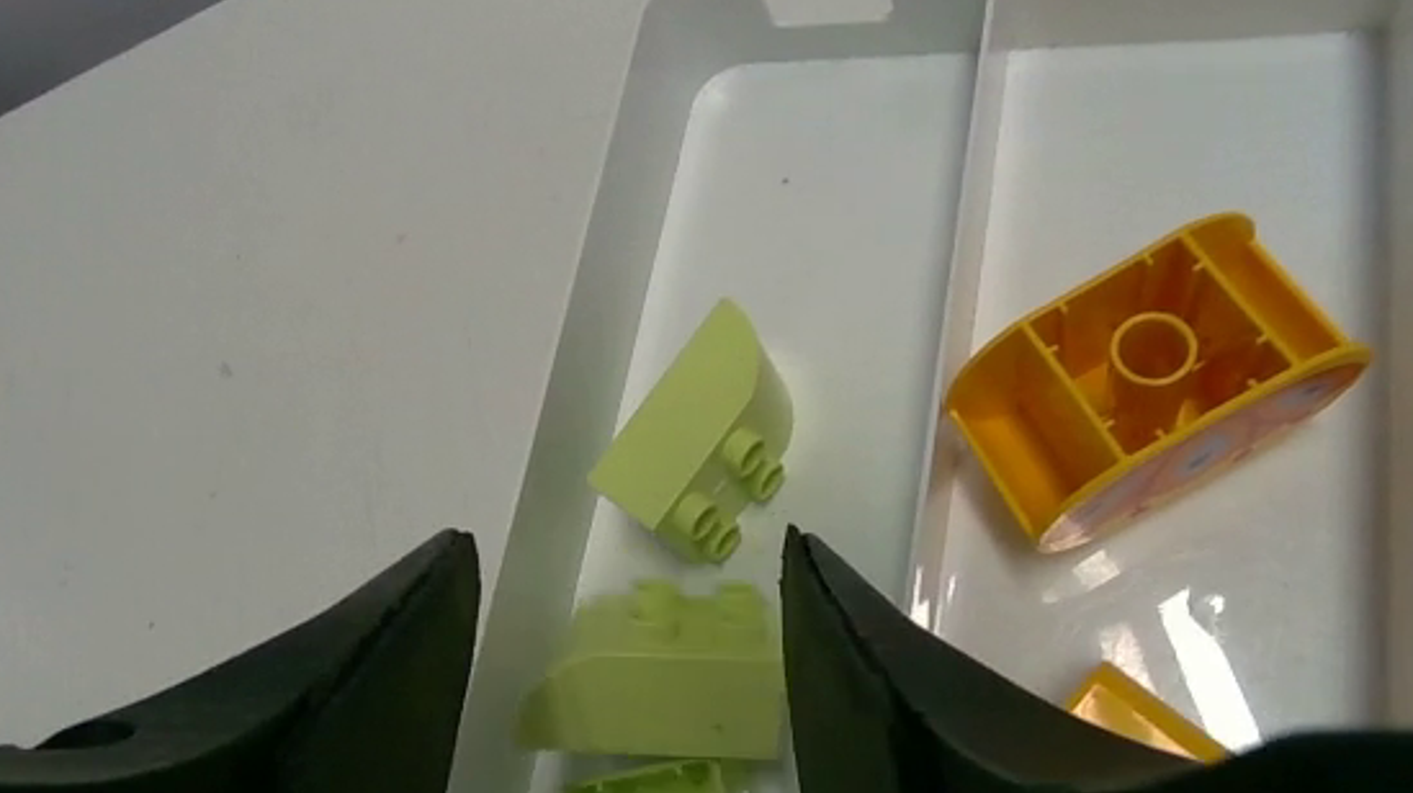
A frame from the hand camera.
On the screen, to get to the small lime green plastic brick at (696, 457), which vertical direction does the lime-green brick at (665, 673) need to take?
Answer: Up.
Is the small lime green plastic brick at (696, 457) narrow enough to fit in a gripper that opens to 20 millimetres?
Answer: No.
